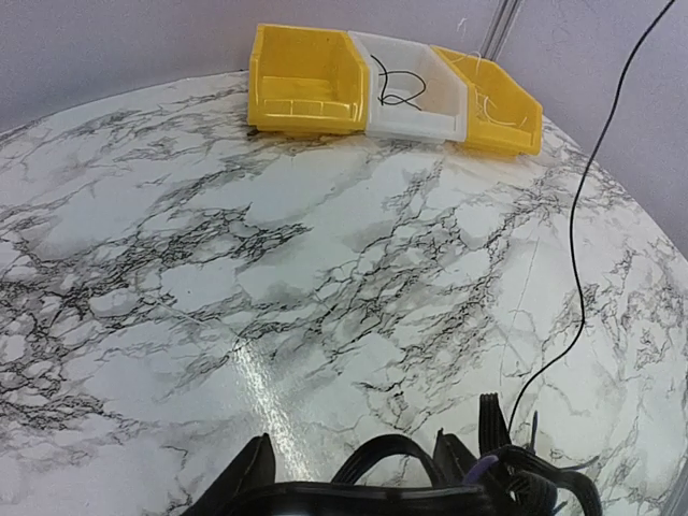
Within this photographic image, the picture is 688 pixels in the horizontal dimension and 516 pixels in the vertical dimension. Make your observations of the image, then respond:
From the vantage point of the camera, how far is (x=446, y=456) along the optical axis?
3.18 inches

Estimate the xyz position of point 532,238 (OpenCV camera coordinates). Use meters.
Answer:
(0.192, -0.029, 0.350)

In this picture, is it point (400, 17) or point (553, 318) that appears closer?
point (553, 318)

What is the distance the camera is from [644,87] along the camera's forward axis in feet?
1.443

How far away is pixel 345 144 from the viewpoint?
0.378 metres

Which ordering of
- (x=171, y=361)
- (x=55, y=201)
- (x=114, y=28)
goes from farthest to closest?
1. (x=114, y=28)
2. (x=55, y=201)
3. (x=171, y=361)

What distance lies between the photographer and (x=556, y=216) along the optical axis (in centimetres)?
38.5

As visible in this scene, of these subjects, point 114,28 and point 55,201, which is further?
point 114,28

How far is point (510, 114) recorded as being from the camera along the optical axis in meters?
0.442

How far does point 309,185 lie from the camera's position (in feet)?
1.075

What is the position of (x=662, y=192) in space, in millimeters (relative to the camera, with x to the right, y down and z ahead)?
(557, -129, 474)

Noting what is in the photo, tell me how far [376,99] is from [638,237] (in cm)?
41.9

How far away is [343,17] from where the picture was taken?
1.609 ft

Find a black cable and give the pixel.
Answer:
(395, 88)

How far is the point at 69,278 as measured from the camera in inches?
8.68

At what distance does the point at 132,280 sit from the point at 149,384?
83 mm

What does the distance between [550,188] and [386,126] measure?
0.787 feet

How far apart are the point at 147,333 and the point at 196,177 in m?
0.158
